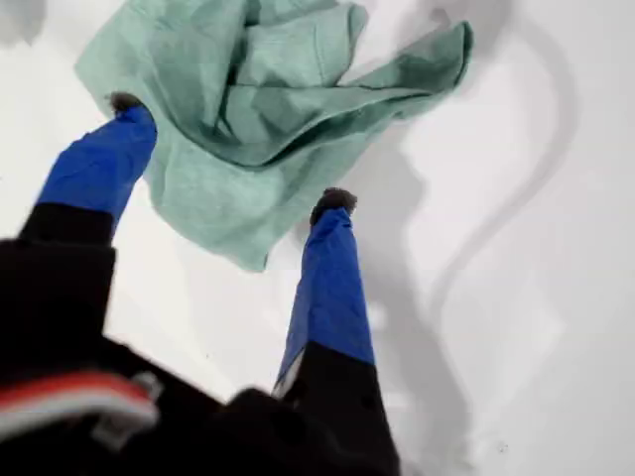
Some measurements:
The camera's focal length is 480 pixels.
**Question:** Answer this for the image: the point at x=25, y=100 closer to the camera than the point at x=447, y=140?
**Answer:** no

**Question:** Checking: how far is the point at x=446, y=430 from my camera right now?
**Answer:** about 29 cm

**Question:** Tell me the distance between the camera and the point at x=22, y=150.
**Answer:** about 38 cm

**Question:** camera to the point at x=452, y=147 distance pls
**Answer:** about 25 cm

